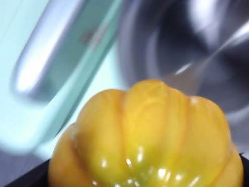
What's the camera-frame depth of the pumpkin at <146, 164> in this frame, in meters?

Somewhere near 0.094 m.

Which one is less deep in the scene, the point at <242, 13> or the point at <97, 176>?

The point at <97, 176>, it seems.

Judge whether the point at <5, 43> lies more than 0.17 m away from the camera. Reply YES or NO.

YES

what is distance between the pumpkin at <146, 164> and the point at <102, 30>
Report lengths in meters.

Approximately 0.165 m.

